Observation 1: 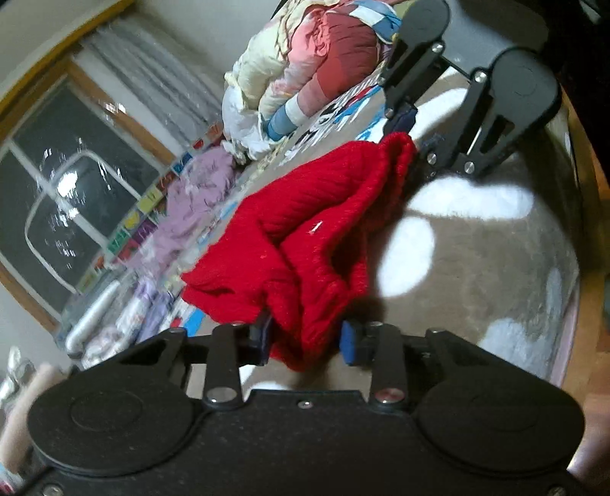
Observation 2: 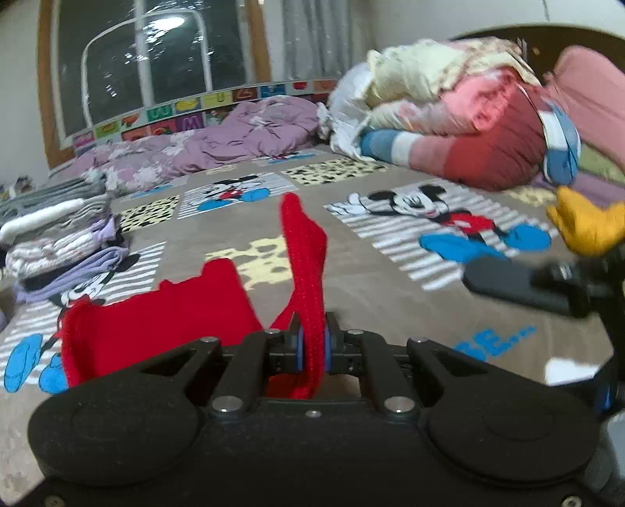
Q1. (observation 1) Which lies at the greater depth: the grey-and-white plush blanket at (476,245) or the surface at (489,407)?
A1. The grey-and-white plush blanket at (476,245)

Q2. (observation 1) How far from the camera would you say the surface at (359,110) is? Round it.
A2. About 42 centimetres

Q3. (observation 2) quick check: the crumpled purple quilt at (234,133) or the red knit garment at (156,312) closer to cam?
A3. The red knit garment

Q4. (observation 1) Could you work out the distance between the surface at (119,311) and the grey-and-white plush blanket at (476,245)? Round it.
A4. About 61 centimetres

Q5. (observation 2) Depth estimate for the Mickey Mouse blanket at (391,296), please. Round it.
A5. About 28 centimetres

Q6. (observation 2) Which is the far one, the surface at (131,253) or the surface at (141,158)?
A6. The surface at (141,158)

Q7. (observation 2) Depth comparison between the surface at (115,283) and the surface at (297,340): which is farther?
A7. The surface at (115,283)

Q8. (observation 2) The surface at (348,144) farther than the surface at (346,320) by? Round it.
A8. About 75 centimetres

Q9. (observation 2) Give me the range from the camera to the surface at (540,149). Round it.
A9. About 47 centimetres

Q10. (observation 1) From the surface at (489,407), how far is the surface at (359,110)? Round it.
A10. About 45 centimetres

